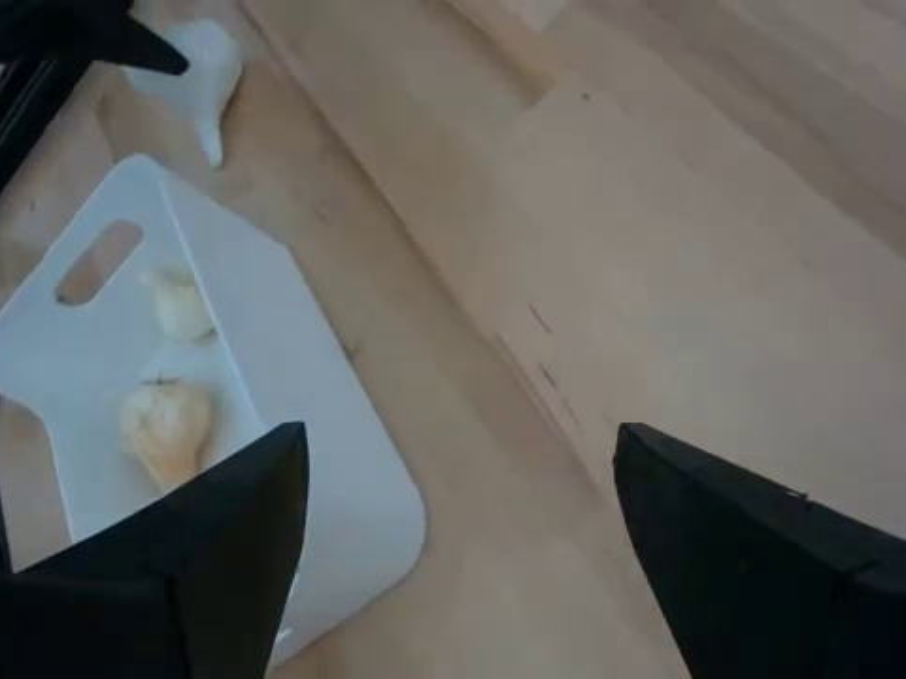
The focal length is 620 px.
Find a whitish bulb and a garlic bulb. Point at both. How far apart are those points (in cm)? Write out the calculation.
Whitish bulb: at (199, 91), depth ≈ 34.3 cm
Garlic bulb: at (168, 406), depth ≈ 27.2 cm
Gap in the image plane ≈ 17.0 cm
Depth gap = 34.3 - 27.2 = 7.1 cm
Straight-line distance = √(gap in the image plane² + depth gap²) = √(17.0² + 7.1²) = 18.4 cm
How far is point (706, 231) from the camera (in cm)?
20.1
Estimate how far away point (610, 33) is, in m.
0.23
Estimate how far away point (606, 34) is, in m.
0.24
